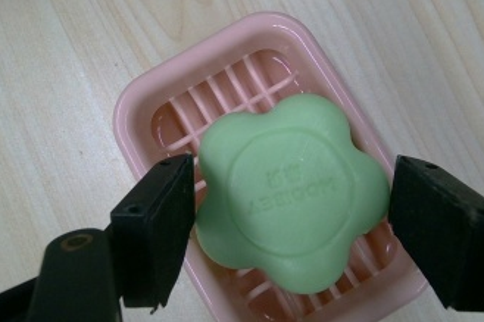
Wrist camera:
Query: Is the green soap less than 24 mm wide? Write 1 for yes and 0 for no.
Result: 0
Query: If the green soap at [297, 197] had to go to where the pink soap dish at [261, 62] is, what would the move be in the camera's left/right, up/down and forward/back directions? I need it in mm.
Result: 11 left, then 49 up, then 32 forward
